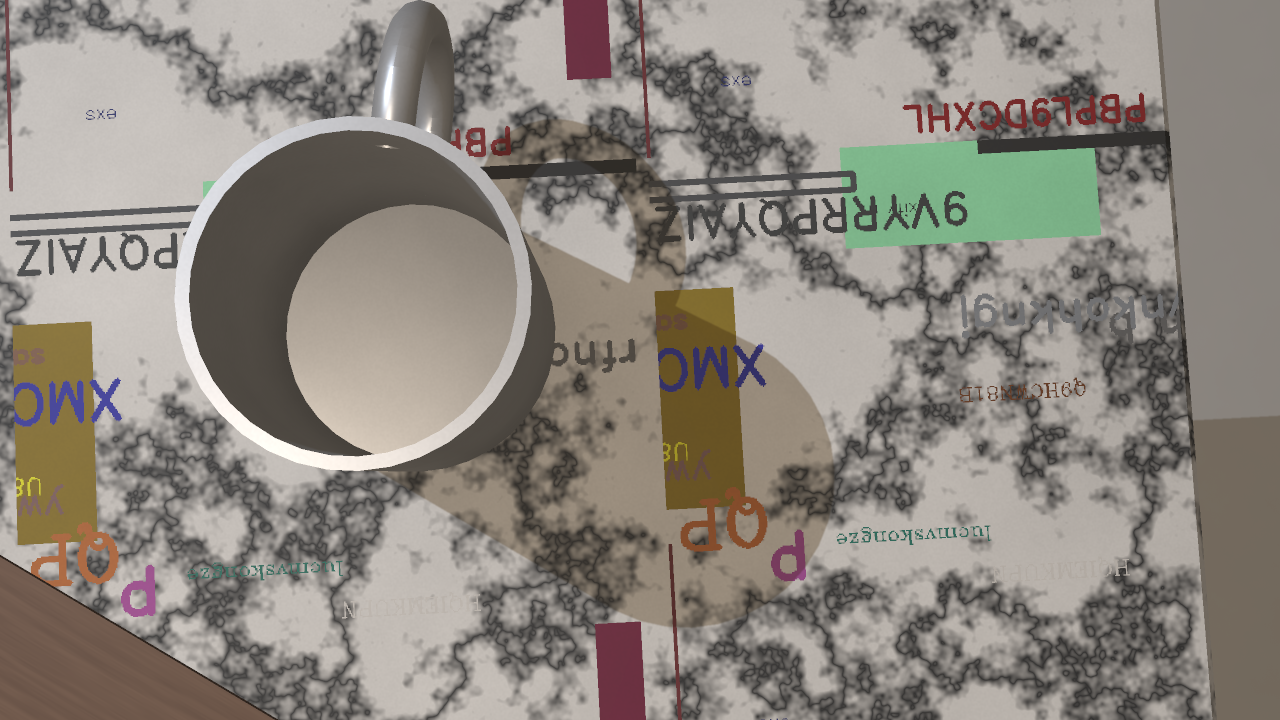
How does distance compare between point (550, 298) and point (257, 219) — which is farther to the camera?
point (550, 298)

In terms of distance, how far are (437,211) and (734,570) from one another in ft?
0.408

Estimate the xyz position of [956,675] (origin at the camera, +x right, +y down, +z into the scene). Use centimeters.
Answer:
(8.4, 8.3, 40.2)

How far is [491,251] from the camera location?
406mm

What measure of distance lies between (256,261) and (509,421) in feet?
0.236

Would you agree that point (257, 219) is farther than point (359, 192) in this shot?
No

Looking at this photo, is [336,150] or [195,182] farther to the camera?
[195,182]

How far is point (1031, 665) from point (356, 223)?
21.4 centimetres

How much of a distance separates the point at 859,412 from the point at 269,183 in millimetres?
166

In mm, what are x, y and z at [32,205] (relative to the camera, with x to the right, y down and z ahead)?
(-164, -42, 410)

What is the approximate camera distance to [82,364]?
407 mm

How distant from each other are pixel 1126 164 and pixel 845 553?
0.427ft

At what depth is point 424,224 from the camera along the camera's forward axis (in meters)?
0.406

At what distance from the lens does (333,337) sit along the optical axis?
0.404m

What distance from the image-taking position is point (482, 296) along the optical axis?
0.405 metres

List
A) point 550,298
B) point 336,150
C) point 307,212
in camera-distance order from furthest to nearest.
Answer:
point 550,298 > point 307,212 > point 336,150

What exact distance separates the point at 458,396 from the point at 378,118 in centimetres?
10.4

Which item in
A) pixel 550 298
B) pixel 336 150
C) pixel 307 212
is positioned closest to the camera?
pixel 336 150

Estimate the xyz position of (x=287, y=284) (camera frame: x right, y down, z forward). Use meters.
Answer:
(-0.092, -0.020, 0.396)

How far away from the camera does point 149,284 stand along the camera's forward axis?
0.409 m

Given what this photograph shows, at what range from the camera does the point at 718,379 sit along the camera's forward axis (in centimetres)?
40.7

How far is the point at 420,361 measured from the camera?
403mm

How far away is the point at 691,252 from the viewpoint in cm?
41.0
